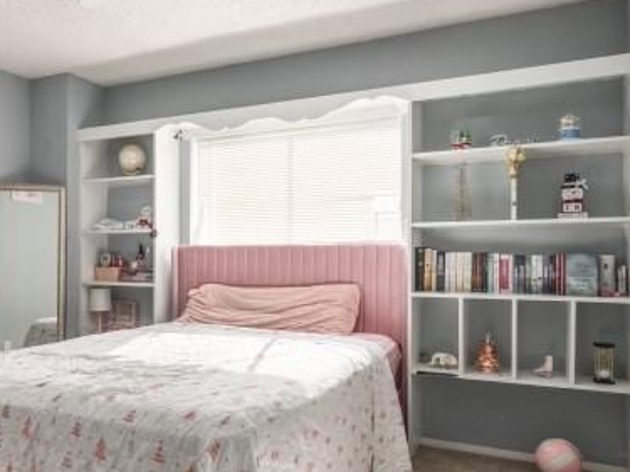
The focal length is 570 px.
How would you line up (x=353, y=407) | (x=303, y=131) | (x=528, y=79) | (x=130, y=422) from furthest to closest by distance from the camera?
1. (x=303, y=131)
2. (x=528, y=79)
3. (x=353, y=407)
4. (x=130, y=422)

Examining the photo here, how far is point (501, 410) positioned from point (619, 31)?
2.14 m

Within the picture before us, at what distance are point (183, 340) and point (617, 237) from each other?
7.62ft

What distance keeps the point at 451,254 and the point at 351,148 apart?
1.01 m

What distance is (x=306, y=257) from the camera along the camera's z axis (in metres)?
3.71

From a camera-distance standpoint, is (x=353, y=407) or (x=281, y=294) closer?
(x=353, y=407)

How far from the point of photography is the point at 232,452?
4.84 feet

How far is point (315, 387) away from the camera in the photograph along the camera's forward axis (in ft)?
6.65

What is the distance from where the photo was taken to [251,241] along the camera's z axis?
4.08m

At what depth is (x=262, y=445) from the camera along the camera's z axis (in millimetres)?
1564

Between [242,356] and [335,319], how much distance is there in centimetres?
96

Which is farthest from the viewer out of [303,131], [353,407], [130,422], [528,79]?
[303,131]

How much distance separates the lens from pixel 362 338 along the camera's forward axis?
310 centimetres

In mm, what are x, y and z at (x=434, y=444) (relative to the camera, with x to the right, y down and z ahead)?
(707, 1252, 3484)

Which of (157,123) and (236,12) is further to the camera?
(157,123)

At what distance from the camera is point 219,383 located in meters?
1.93

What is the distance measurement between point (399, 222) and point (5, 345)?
2840 mm

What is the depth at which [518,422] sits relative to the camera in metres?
3.35

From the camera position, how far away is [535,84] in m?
3.11

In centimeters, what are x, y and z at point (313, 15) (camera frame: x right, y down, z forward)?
(-2, -126, 339)

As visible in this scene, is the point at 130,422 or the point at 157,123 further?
the point at 157,123

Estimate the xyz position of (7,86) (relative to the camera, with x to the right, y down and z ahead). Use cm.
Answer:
(-231, -113, 415)

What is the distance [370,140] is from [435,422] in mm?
1801
